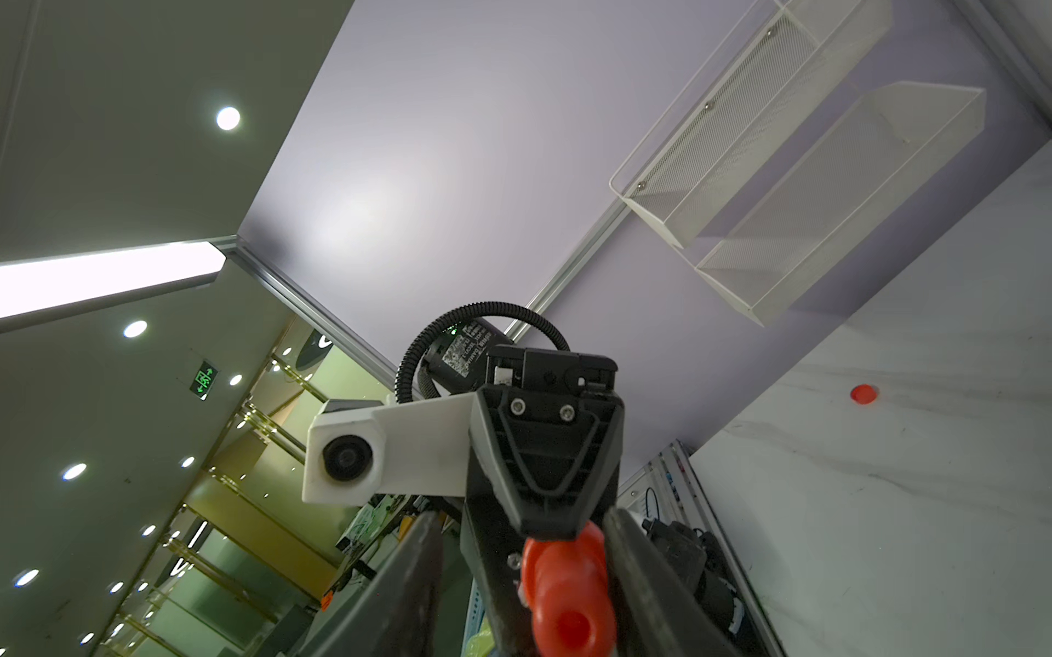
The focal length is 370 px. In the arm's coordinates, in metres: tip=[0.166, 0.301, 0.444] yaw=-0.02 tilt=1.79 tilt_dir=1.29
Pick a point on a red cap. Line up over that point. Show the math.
Red cap: at (564, 566)
Spot straight below the gripper: (550, 556)
Error right in the image ~ 0.003 m
Error up in the image ~ -0.005 m
Image right, in the arm's axes = (cos(yaw), sin(yaw)) = (cos(-0.02), sin(-0.02)) = (1.000, -0.020)
Image up, in the arm's axes = (-sin(yaw), cos(yaw)) = (0.020, 1.000)
Move = error right * image right + error up * image up = 0.003 * (1.000, -0.020) + (-0.005) * (0.020, 1.000) = (0.003, -0.005) m
Goal = tip + move = (0.166, 0.301) + (0.003, -0.005) = (0.169, 0.296) m
Length of the move = sqrt(0.003**2 + (-0.005)**2) = 0.006 m
Lined up already (within 0.02 m)? 0.006 < 0.02, so yes
